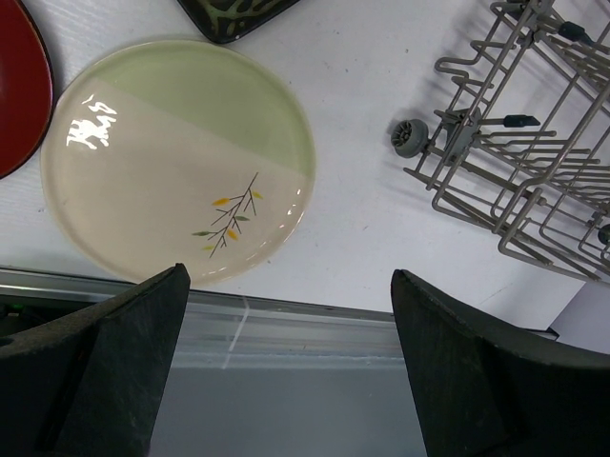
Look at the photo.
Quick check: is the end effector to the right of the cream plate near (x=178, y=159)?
yes
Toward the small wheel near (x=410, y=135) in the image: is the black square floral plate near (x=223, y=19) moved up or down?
down
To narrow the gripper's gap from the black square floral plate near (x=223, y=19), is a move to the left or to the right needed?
left
